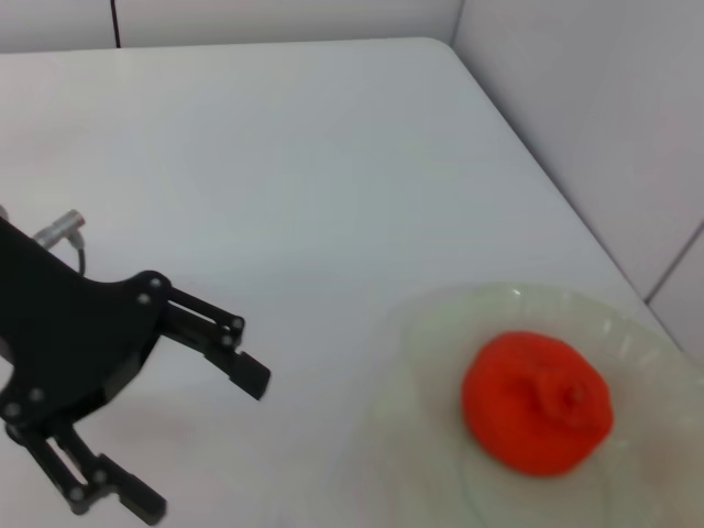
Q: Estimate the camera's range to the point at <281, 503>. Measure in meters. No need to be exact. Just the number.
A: 0.36
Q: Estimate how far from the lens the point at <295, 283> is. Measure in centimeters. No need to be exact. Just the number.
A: 46
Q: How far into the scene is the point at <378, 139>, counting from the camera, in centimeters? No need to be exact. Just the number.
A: 58
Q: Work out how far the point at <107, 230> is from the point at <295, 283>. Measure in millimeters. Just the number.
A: 136
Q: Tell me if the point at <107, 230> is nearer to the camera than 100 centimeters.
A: yes
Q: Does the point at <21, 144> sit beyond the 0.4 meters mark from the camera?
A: yes
